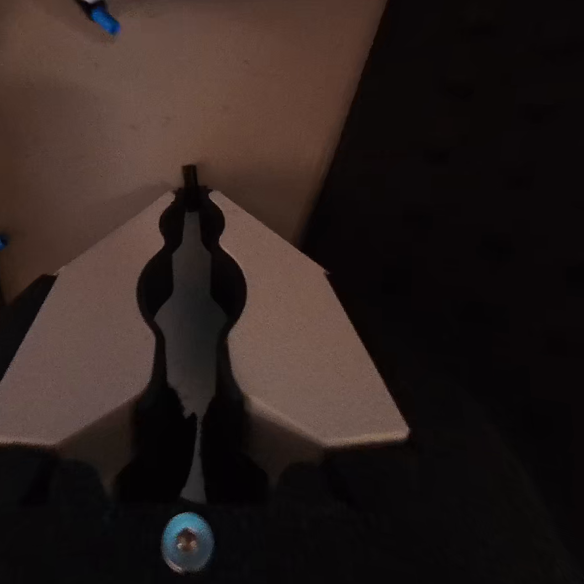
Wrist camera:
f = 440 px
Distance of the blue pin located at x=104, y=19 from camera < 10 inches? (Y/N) Y.
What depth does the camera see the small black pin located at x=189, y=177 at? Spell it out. Six inches.
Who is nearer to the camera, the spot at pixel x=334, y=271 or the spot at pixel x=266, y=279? The spot at pixel x=266, y=279.
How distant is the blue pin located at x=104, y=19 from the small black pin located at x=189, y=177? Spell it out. Two inches.
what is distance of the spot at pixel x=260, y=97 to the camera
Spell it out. Six inches.
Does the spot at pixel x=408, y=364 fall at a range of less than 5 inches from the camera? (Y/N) Y.
